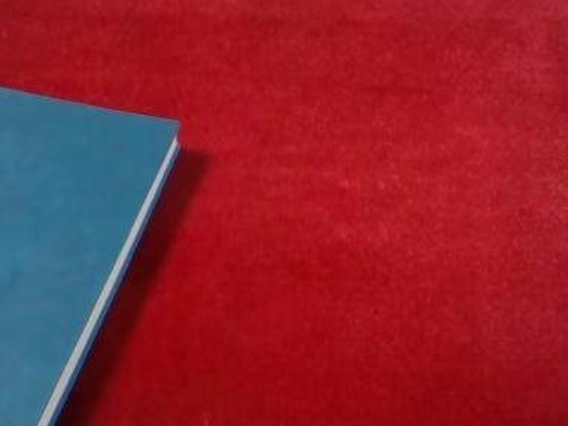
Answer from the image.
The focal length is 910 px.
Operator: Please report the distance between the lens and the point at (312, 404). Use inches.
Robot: roughly 15.4 inches
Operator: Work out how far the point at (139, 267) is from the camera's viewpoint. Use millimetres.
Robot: roughly 432 millimetres
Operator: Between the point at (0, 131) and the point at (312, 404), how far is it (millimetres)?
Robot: roughly 211 millimetres
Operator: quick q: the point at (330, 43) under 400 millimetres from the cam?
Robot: no
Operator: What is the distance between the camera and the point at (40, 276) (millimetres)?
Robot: roughly 407 millimetres
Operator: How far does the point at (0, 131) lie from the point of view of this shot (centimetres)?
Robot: roughly 46.0 centimetres
